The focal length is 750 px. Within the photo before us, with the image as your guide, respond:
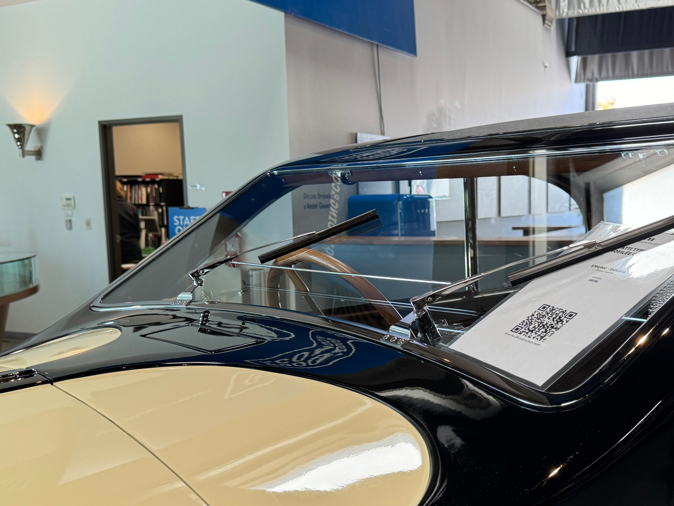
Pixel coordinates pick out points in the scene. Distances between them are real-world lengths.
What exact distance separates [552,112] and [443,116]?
11.8 feet

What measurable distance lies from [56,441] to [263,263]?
2.23 ft

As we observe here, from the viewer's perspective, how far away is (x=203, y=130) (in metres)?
6.09

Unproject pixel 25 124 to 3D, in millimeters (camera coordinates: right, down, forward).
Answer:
(-2752, -1125, 7117)

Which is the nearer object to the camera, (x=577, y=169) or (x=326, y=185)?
(x=577, y=169)

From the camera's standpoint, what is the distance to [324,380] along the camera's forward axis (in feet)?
2.52

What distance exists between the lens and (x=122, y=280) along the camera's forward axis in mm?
1517

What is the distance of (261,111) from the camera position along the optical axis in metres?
5.76

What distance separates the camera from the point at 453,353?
0.78m

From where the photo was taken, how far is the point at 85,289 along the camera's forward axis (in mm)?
7031

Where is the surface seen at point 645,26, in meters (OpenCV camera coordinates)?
(4.46, -3.27, 10.74)

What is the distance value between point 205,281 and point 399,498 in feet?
2.93

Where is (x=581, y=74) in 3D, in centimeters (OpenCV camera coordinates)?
(396, -289, 1211)

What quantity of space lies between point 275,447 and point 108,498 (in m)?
0.14

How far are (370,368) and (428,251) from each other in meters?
0.72

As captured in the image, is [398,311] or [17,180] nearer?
[398,311]

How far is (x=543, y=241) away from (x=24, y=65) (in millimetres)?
6990

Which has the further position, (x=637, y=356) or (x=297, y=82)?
(x=297, y=82)

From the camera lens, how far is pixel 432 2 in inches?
295

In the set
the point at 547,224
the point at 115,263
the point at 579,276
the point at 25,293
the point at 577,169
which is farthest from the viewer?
the point at 115,263

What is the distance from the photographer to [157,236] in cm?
795

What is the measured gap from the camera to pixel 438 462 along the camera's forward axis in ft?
1.93

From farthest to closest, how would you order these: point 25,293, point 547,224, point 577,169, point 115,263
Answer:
point 115,263 → point 25,293 → point 547,224 → point 577,169
